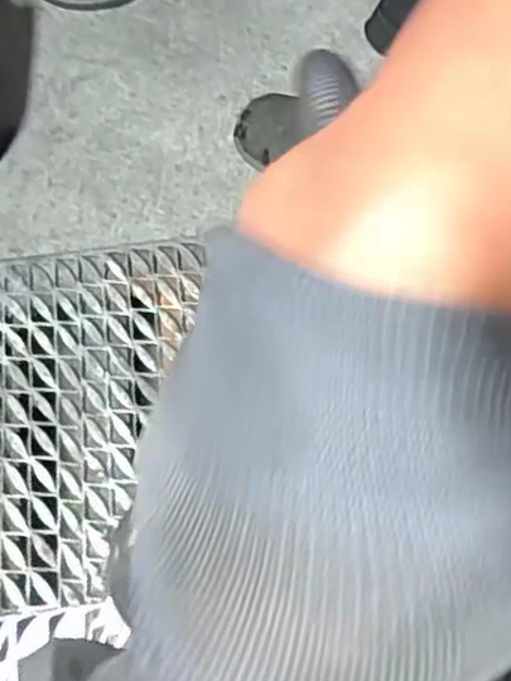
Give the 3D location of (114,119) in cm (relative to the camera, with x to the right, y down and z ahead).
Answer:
(-13.9, -21.9, 79.4)

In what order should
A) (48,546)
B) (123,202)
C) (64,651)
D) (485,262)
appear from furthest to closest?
(123,202) → (48,546) → (64,651) → (485,262)

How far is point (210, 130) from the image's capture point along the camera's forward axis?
782 mm

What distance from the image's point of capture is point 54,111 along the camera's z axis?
79.7 centimetres

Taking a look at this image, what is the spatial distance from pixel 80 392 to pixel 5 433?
0.051 meters

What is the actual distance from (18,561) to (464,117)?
44.1 cm

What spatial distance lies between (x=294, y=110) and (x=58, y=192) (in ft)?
0.782

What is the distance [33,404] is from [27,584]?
108mm

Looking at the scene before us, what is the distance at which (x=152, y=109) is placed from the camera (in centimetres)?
79.6

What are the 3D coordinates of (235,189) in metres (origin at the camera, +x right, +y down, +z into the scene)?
(-0.019, -0.144, 0.766)

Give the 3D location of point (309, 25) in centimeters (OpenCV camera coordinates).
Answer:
(5.5, -32.1, 79.7)

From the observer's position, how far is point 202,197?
0.767 metres

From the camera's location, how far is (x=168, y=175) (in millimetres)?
774

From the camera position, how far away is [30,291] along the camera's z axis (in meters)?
0.554

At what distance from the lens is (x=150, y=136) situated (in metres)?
0.787

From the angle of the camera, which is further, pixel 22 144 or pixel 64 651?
pixel 22 144

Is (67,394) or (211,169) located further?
(211,169)

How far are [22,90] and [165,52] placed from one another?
14.6 cm

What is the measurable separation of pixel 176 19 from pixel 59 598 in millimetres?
574

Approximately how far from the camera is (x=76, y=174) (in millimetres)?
784

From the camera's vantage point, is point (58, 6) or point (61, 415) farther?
point (58, 6)

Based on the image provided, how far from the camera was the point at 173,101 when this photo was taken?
79.5 cm

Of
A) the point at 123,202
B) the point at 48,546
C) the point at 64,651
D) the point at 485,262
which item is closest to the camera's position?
the point at 485,262
